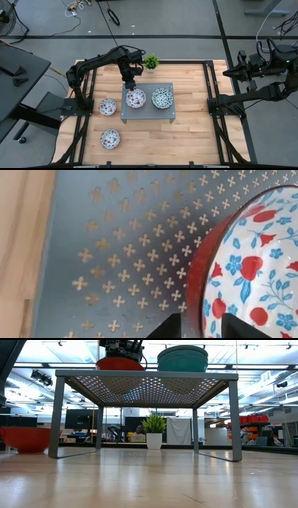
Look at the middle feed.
gripper tip distance to the red-floral mini bowl at pixel column 272, row 276: 98 mm
